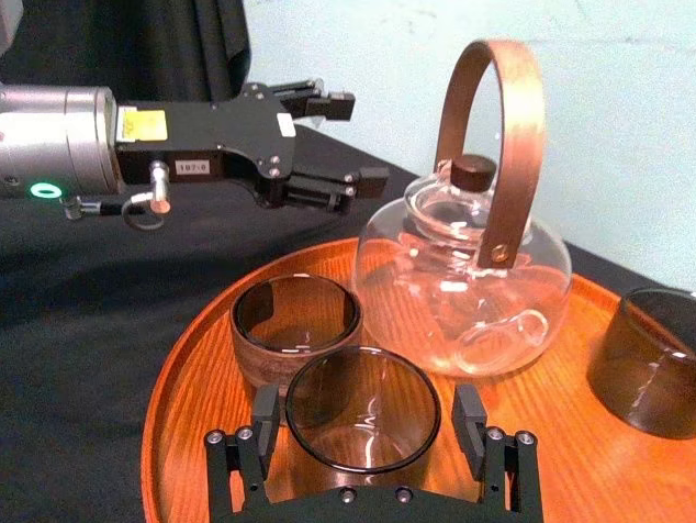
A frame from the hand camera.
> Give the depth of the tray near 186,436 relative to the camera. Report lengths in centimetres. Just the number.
22.8
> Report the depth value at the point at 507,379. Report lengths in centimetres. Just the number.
26.7
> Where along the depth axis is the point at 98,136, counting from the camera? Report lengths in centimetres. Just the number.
22.4
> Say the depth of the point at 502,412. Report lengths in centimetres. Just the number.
24.6
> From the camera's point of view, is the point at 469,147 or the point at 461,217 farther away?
point at 469,147
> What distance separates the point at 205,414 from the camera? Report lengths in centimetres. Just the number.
24.0
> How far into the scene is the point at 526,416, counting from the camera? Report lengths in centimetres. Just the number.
24.4
